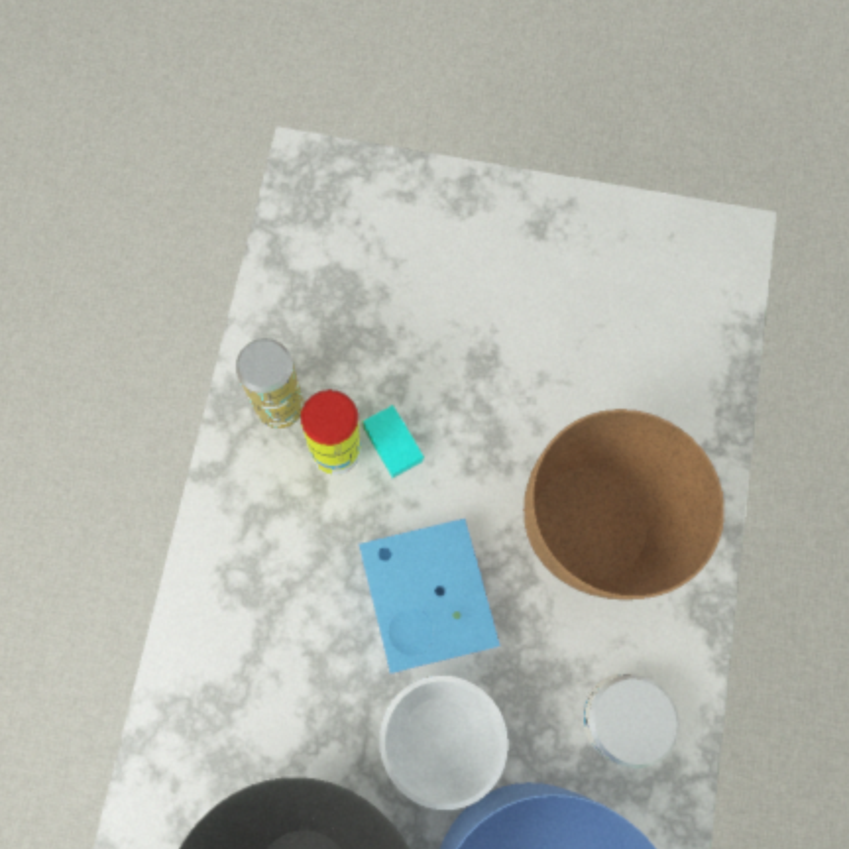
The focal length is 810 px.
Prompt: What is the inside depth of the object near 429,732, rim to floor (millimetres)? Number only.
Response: 57

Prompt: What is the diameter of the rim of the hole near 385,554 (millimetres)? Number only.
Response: 14

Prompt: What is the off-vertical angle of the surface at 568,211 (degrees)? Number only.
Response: 90

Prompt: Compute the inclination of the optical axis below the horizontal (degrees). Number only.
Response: 74

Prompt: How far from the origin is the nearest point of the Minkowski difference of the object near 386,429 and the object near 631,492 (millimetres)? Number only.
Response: 110

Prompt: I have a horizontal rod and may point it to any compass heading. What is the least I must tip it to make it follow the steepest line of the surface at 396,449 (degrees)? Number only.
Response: 1

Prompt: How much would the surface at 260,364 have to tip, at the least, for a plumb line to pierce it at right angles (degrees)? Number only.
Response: 0

